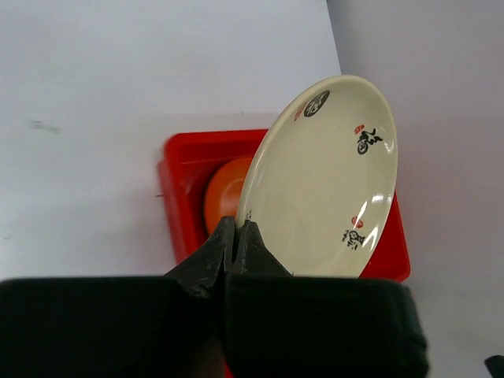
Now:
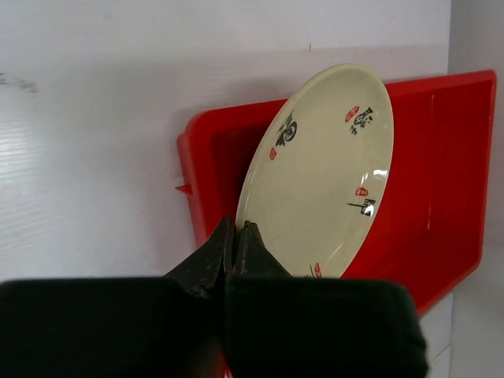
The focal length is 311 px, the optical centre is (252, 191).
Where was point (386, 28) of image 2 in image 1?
hidden
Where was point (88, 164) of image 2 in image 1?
[97, 180]
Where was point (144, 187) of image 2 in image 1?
[133, 199]
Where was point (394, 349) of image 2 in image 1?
on the gripper
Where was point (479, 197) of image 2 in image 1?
[392, 222]
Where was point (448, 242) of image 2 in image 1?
[381, 265]
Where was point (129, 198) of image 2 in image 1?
[123, 206]
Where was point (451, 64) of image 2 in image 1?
hidden
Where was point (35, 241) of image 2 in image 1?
[56, 230]
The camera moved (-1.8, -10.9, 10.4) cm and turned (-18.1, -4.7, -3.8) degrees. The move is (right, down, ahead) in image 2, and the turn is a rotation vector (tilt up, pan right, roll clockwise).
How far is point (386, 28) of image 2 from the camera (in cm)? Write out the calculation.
Same point in image 1: hidden, so can't triangulate
Depth by eye ≈ 37.6 cm
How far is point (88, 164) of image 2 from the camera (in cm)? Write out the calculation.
Same point in image 1: (97, 180)
Lens distortion: small
Corrected for the turn = (97, 180) rotated by (18.1, 4.7, 3.8) degrees = (123, 69)
Disparity in y = 69 - 164 = -95 px
Pixels from centre = 69 - 191 = -122 px
Depth = (focal length × move down - pixels from centre × move ahead) / disparity = (311 × (-10.9) - (-122) × 10.4) / (-95) = (-3389.9 - (-1268.8)) / (-95) = -2121.1 / (-95) = 22.3 cm
